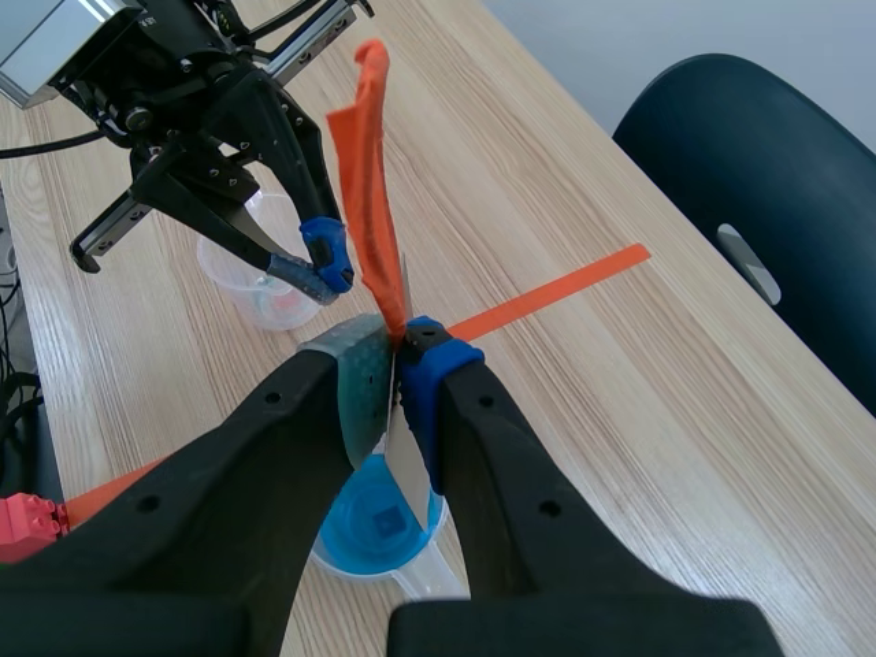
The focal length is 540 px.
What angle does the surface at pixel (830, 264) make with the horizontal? Approx. 68°.
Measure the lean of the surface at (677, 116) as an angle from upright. Approx. 30°.
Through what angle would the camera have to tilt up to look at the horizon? Approx. 62°.
